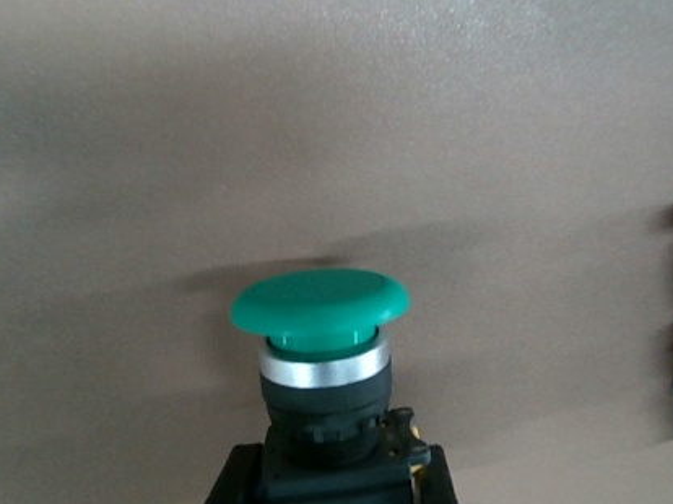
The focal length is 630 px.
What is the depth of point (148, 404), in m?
0.173
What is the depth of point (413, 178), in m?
0.164
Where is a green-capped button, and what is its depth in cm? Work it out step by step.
Position in the image: (316, 314)
Endpoints: (231, 314), (400, 314)
Size in pixels = 400 − 231 = 169 px
Actual size ≈ 3.7 cm
Depth = focal length × actual size / size in pixels = 630 × 3.7 / 169 = 13.8 cm
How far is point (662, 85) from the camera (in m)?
0.166
